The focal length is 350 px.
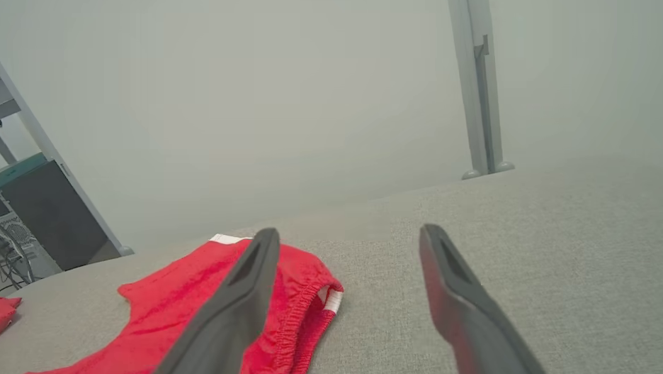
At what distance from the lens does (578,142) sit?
2.357ft

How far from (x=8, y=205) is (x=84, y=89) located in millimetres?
674

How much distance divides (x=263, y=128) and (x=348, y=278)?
53.2 cm

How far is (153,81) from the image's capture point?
766 mm

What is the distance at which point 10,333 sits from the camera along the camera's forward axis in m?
0.462

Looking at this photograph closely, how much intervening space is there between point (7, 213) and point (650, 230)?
1594mm

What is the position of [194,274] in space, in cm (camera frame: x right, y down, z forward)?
(-15.4, 9.9, 40.5)

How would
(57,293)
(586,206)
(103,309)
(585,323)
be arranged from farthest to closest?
(57,293) > (103,309) > (586,206) > (585,323)

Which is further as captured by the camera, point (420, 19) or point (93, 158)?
point (93, 158)

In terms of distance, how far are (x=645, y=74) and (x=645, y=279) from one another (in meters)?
0.639

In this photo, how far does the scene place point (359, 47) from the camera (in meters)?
0.685

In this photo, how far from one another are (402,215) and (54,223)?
1.485 m

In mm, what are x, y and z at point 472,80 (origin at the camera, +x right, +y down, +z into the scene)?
(283, -213, 689)

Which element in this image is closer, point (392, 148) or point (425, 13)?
point (425, 13)

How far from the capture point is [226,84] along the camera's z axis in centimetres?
75.0

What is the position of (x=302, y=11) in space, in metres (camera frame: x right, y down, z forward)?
(-0.055, -0.339, 0.670)

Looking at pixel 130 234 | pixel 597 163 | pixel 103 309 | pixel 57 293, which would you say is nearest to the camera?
pixel 597 163

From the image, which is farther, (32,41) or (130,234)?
(130,234)

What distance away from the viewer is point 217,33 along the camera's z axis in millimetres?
706

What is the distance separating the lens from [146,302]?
392 mm

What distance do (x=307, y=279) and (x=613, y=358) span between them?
0.207 m

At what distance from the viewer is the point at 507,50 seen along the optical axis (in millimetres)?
660

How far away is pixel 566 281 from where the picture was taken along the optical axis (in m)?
0.250
